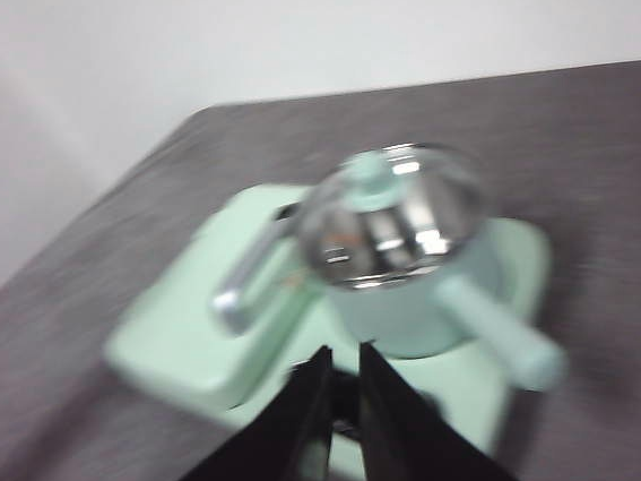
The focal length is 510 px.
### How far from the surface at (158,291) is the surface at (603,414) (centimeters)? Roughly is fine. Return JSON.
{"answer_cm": 40}

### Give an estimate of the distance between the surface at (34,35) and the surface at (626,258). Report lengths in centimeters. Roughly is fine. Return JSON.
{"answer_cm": 131}

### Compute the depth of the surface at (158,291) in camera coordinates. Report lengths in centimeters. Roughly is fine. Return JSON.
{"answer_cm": 52}

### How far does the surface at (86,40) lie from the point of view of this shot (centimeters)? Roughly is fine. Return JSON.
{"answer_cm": 114}

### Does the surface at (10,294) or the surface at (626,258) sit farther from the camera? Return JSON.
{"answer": "surface at (10,294)"}

